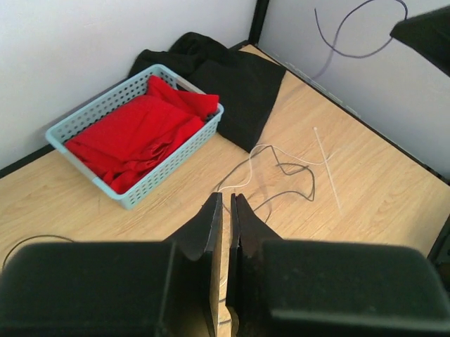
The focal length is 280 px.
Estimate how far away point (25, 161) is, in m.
0.577
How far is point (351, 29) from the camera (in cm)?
69.6
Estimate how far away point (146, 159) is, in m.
0.525
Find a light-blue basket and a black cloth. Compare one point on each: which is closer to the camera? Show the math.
Light-blue basket: pixel (133, 87), depth ≈ 61.9 cm
Black cloth: pixel (246, 80), depth ≈ 71.4 cm
Compare the depths: 61.9 < 71.4
Answer: light-blue basket
